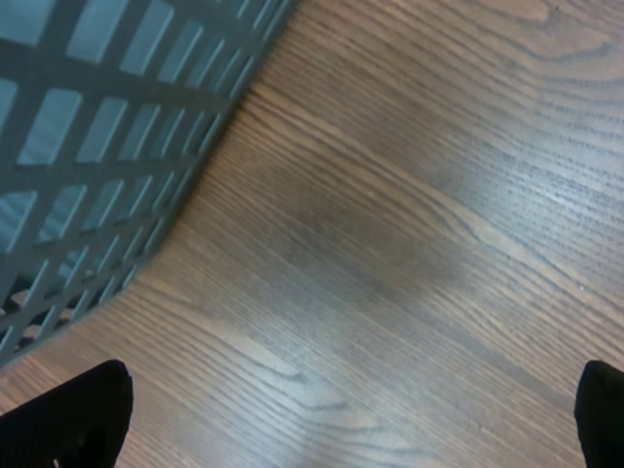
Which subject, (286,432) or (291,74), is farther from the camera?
(286,432)

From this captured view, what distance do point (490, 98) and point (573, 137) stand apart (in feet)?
0.18

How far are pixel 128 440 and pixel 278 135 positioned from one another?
0.911 feet

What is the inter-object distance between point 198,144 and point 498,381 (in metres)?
0.25

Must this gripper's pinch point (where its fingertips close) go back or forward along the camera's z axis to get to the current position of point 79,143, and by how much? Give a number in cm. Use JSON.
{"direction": "forward", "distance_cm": 7.3}

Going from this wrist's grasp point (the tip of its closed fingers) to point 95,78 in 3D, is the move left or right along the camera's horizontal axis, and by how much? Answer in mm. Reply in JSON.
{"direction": "left", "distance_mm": 82}

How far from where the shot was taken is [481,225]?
0.26 m

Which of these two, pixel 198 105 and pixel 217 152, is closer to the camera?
pixel 198 105

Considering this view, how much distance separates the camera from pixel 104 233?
0.23m

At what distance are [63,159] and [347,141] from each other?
0.16 meters

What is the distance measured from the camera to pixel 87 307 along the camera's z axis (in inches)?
10.98

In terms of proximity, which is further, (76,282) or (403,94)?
(403,94)

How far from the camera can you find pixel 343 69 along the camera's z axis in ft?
0.88

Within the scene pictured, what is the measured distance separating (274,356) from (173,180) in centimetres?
14.3

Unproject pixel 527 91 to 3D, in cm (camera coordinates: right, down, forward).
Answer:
(12.9, -8.6, 24.3)

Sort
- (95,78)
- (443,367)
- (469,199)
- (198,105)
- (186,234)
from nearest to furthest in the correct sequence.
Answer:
(95,78)
(198,105)
(469,199)
(443,367)
(186,234)

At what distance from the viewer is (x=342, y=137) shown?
0.899ft

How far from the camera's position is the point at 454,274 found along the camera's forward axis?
0.27 meters

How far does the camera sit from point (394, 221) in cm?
27.4

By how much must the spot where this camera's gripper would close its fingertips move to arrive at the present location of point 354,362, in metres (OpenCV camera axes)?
(0.023, 0.057, 0.202)

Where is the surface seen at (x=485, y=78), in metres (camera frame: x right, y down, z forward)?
(0.105, -0.094, 0.248)

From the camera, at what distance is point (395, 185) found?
0.887ft

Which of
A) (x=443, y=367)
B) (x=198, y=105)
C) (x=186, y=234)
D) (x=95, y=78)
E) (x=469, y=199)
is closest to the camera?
(x=95, y=78)

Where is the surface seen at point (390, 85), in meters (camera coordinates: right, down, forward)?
(0.050, -0.094, 0.262)

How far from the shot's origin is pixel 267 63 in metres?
0.28

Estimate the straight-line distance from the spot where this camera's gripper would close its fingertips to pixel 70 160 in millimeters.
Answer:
138

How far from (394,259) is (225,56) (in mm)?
158
